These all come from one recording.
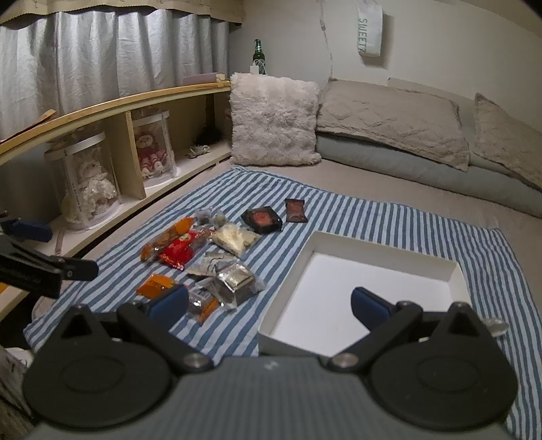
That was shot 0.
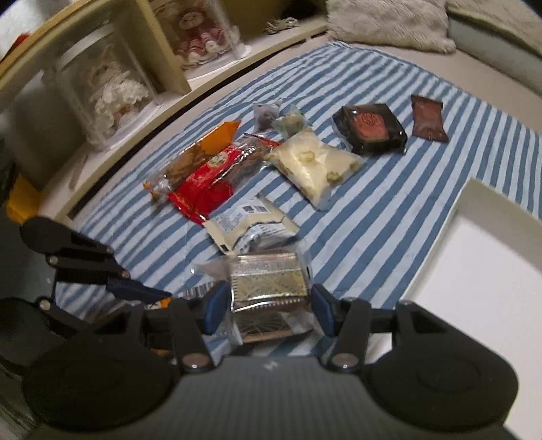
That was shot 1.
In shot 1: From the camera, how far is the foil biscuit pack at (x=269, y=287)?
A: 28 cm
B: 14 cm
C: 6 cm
B
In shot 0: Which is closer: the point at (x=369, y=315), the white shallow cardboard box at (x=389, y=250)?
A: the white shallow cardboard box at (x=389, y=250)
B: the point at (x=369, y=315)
B
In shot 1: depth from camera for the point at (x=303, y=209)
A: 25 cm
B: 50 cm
A
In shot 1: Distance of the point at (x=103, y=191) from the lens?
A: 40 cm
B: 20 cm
A
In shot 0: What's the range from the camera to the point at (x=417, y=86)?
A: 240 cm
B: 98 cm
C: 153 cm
B
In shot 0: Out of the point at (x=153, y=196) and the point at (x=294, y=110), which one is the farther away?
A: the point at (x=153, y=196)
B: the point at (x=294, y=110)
B
